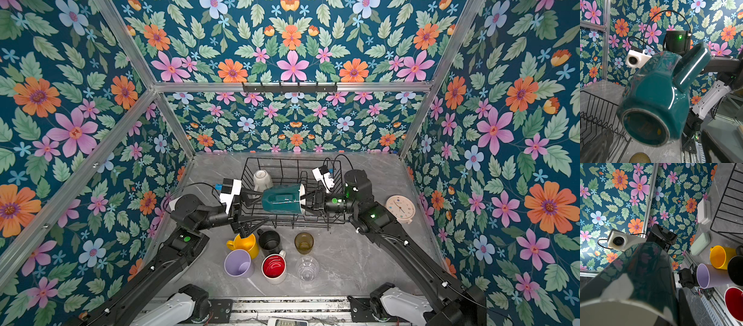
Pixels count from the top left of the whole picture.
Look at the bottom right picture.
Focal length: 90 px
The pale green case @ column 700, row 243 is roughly 7.5 centimetres across.
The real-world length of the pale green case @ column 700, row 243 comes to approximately 16.7 centimetres.
